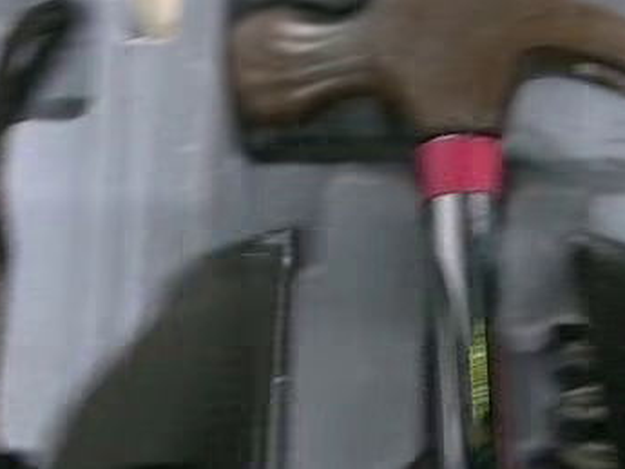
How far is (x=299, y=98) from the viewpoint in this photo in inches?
4.48

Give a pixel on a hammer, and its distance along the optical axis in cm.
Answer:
[464,75], 10.6 cm

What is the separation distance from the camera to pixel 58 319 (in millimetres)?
117

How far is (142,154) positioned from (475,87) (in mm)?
54

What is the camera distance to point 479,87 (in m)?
0.106

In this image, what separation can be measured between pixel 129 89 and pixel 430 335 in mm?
62

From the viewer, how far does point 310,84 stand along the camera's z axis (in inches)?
4.45

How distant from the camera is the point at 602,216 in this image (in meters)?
0.107

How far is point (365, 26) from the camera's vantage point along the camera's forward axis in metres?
0.112

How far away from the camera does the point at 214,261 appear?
10.9 centimetres

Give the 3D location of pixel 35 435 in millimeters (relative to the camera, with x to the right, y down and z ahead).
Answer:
(-43, 31, 115)

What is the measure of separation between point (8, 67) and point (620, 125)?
10.3 centimetres

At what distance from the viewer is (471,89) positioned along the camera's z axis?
10.6cm

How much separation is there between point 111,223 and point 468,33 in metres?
0.064

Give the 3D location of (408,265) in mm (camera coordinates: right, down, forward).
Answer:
(15, 5, 112)
